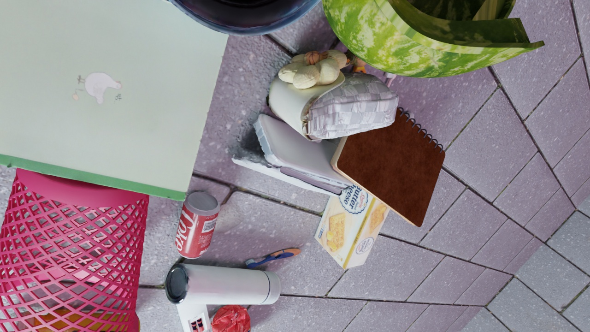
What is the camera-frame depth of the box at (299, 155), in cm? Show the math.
Edges: (238, 148), (342, 192)
Real size parallel to the image plane: about 17.9 cm
Size in pixels = sqrt((342 - 238)^2 + (192 - 148)^2) = 113 px
Focal length: about 420 px
Distance from the camera = focal length * real size / size in pixels = 420 * 17.9 / 113 = 66.5 cm
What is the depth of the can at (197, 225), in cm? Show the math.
Edges: (205, 192), (187, 258)
Real size parallel to the image plane: about 10.4 cm
Size in pixels = sqrt((205 - 187)^2 + (258 - 192)^2) = 68 px
Distance from the camera = focal length * real size / size in pixels = 420 * 10.4 / 68 = 64.2 cm
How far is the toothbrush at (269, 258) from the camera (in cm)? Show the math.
Edges: (245, 265), (300, 249)
Real size parallel to the image plane: about 11.3 cm
Size in pixels = sqrt((300 - 245)^2 + (265 - 249)^2) = 57 px
Distance from the camera = focal length * real size / size in pixels = 420 * 11.3 / 57 = 83.3 cm
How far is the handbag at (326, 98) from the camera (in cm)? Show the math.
Edges: (267, 97), (398, 97)
Real size parallel to the image plane: about 18.3 cm
Size in pixels = 398 - 267 = 131 px
Distance from the camera = focal length * real size / size in pixels = 420 * 18.3 / 131 = 58.7 cm
